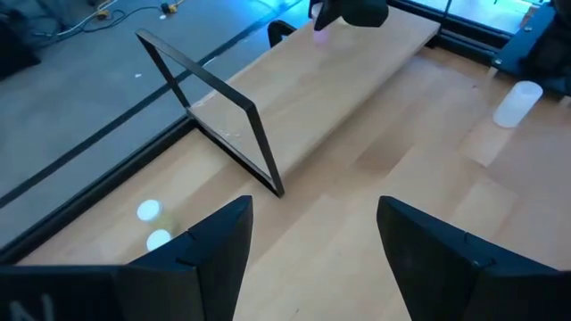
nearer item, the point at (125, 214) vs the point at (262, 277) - The point at (262, 277)
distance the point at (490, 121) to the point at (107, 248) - 22.6 inches
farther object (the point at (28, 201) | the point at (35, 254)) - The point at (28, 201)
